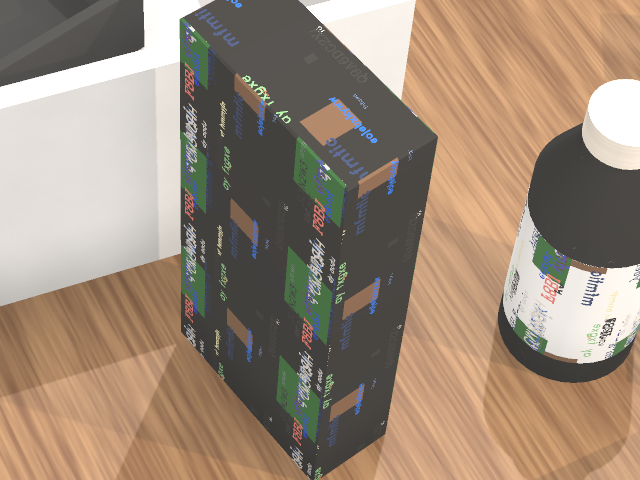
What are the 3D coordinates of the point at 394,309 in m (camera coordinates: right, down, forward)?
(0.026, 0.024, 0.633)

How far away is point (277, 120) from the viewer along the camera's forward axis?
56.2 centimetres

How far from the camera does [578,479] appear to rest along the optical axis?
70.7 centimetres

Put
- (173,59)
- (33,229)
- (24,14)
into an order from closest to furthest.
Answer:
(173,59) → (33,229) → (24,14)

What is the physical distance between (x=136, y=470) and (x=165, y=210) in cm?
10.4

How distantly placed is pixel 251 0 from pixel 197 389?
190mm

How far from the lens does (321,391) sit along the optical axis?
644 millimetres

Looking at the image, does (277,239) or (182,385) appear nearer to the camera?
(277,239)

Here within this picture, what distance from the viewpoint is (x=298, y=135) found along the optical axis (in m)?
0.558

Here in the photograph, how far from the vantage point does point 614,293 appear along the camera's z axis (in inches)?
26.77

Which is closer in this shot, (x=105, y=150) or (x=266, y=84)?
(x=266, y=84)

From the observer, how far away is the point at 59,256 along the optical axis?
0.725 metres

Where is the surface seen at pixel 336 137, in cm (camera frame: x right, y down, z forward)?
(0.5, -3.1, 55.8)

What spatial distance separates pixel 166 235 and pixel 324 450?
118mm

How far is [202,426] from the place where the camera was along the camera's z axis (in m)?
0.710

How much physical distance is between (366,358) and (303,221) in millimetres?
81

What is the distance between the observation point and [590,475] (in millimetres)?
708
